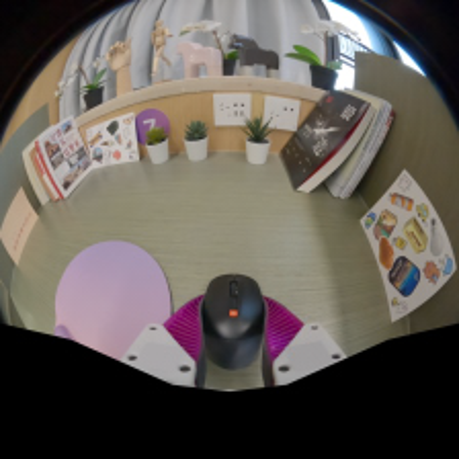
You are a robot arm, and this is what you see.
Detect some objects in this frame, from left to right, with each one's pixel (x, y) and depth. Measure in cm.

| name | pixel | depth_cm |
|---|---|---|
| purple round mouse pad | [107, 296] | 18.9 |
| sticker sheet | [111, 142] | 40.7 |
| purple round sign | [146, 119] | 38.0 |
| small potted succulent | [156, 140] | 39.2 |
| small potted succulent | [195, 134] | 38.1 |
| white wall socket | [230, 107] | 35.9 |
| small potted succulent | [257, 144] | 36.5 |
| white wall socket | [281, 113] | 36.0 |
| black book | [339, 121] | 24.5 |

